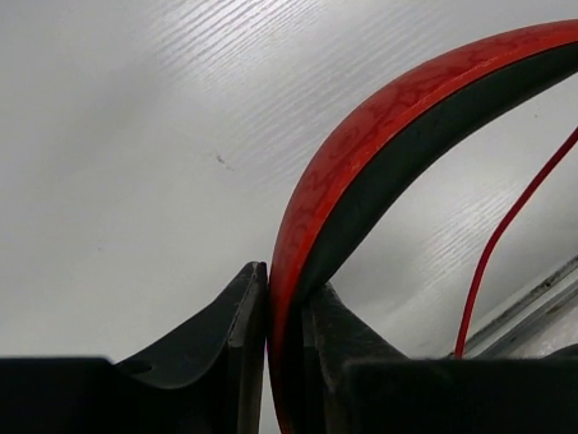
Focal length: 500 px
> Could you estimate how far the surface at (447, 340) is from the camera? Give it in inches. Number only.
13.3
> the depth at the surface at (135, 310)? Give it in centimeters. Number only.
31.5
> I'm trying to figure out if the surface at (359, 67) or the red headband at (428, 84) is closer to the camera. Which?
red headband at (428, 84)
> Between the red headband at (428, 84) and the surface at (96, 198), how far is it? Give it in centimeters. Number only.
25.2
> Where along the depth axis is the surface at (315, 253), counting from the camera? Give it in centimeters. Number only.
10.9
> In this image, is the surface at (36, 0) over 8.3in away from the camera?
Yes.
